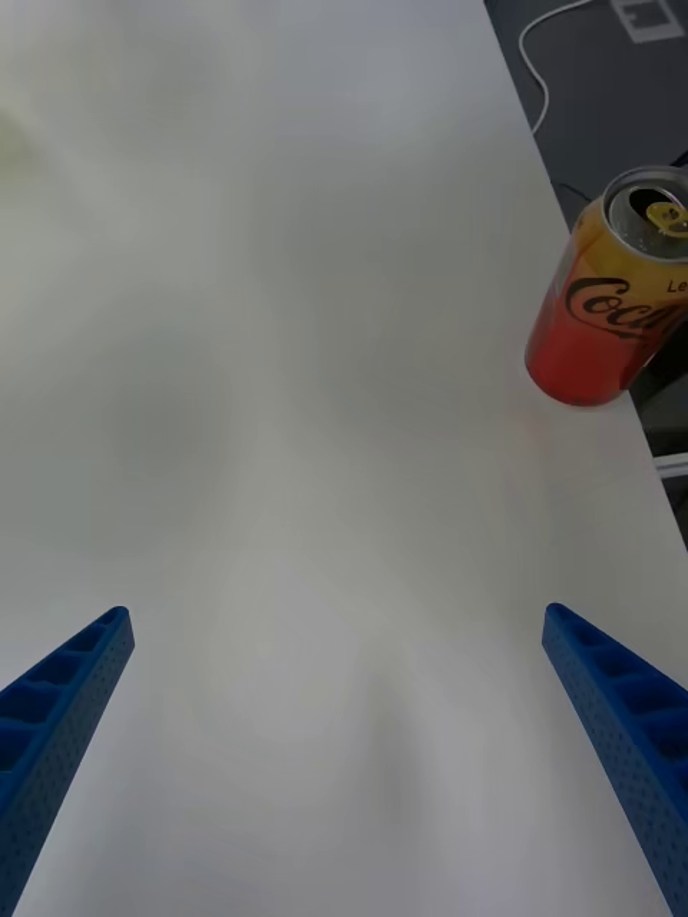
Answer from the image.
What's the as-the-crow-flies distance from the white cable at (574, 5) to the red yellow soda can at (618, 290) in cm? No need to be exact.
196 cm
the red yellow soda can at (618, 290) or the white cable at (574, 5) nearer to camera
The red yellow soda can
